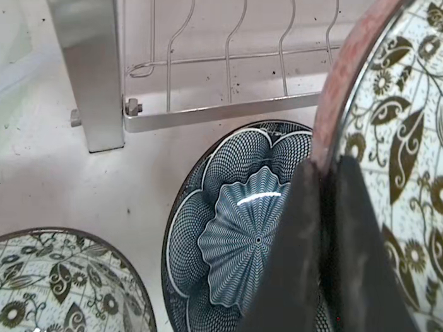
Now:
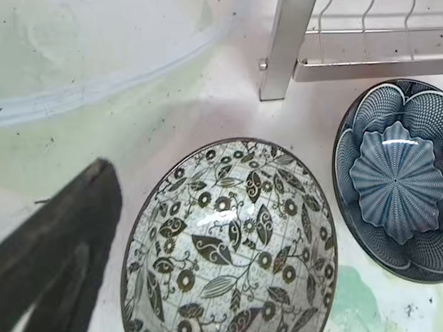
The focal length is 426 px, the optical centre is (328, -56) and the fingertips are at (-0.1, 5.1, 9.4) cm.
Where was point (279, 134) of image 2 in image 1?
[110, 196]
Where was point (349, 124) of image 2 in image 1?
[197, 184]
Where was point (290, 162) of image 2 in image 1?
[104, 253]
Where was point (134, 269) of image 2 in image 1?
out of view
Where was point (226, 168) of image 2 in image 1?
[16, 266]
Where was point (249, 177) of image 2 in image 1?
[53, 271]
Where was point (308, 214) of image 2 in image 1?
[130, 316]
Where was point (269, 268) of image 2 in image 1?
out of view
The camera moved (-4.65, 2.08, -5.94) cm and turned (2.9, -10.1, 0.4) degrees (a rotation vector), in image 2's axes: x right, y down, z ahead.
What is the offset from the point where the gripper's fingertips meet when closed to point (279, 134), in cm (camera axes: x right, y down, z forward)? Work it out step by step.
Match in image 1: (110, 196)
Lens distortion: small
Corrected for the turn = (110, 196) rotated by (-2.9, 10.1, -0.4) degrees = (194, 208)
Parallax in x = 194 - 279 = -85 px
Pixels from centre = 194 - 328 = -134 px
Depth = (focal length × move right - pixels from centre × move ahead) / parallax = (426 × (-4.65) - (-134) × (-5.94)) / (-85) = (-1980.9 - 795.96) / (-85) = -2776.86 / (-85) = 32.7 cm
Right of the camera ≈ -3.7 cm
Down from the camera ≈ 13.6 cm
Offset = (right, down, depth) - fingertips = (-3.7, 13.6, 32.7) - (-0.1, 5.1, 9.4) = (-3.6, 8.5, 23.3) cm
Between the fingers? no
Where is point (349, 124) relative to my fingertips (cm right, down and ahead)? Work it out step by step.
Match in image 1: (197, 184)
Lens distortion: small
Corrected for the turn = (197, 184) rotated by (-2.9, 10.1, -0.4) degrees = (275, 204)
Parallax in y = 204 - 124 = 80 px
Pixels from centre = 204 - (-56) = 260 px
Depth = (focal length × move down - pixels from centre × move ahead) / parallax = (426 × 2.08 - 260 × (-5.94)) / 80 = (886.08 - (-1544.4)) / 80 = 2430.48 / 80 = 30.4 cm
Right of the camera ≈ 1.6 cm
Down from the camera ≈ 12.0 cm
Offset = (right, down, depth) - fingertips = (1.6, 12.0, 30.4) - (-0.1, 5.1, 9.4) = (1.7, 6.9, 21.0) cm
Between the fingers? no
